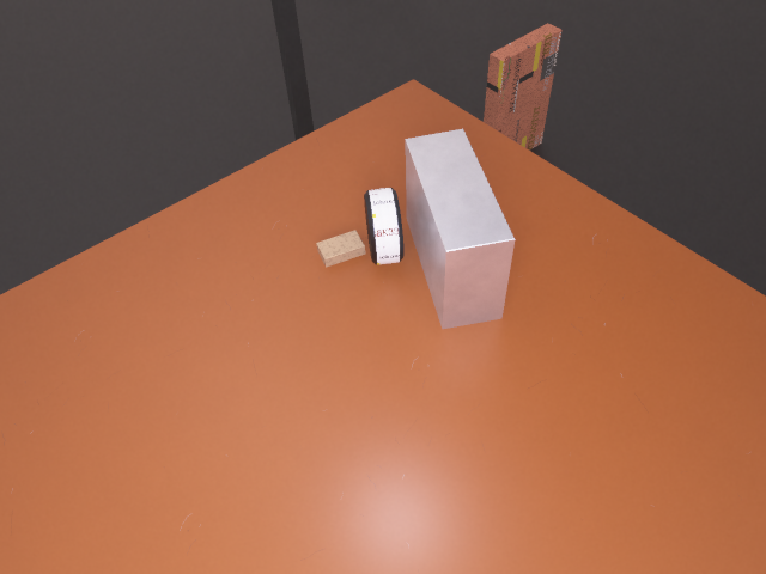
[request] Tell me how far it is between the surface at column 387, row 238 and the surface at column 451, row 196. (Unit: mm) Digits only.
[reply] 89
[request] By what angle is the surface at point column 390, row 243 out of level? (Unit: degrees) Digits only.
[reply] 72
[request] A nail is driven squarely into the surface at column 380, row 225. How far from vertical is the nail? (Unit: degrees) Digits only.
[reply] 43
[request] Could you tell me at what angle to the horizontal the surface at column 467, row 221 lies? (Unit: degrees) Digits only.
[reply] 0
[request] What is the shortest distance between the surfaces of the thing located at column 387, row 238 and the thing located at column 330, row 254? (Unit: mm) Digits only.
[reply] 5
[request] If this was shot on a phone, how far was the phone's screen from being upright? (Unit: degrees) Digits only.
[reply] 50
